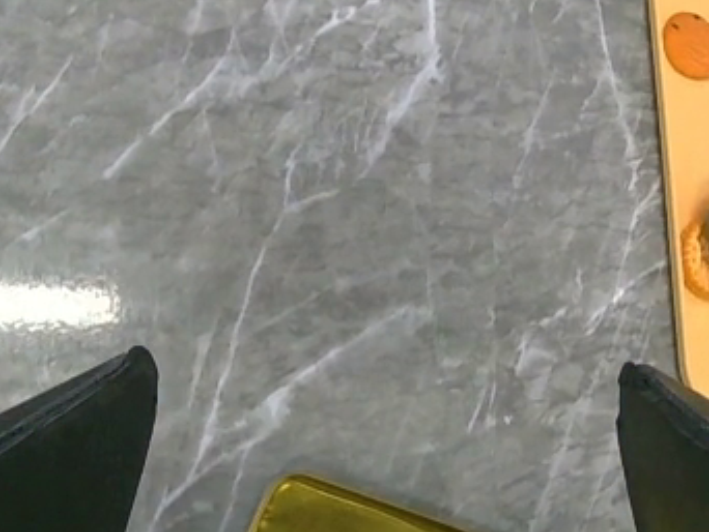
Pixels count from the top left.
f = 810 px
If the image is split into two equal columns numbered 0 and 1 from the left, which holds the orange cookie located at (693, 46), column 0 or column 1?

column 1

Scanning the camera image from right to left, does the orange cookie show up later than the gripper?

no

